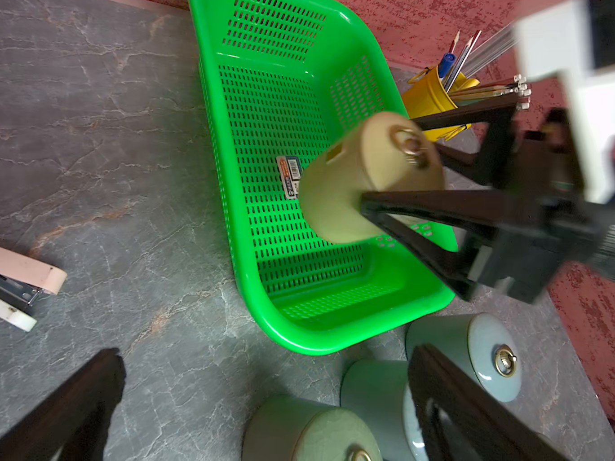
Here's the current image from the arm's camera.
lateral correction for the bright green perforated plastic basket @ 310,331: right
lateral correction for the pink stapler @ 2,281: left
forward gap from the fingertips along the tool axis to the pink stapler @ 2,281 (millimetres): 100
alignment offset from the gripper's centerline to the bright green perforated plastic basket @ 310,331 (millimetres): right 32 and down 100
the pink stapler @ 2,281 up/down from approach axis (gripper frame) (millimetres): down 62
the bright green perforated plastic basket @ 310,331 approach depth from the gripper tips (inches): 3.6
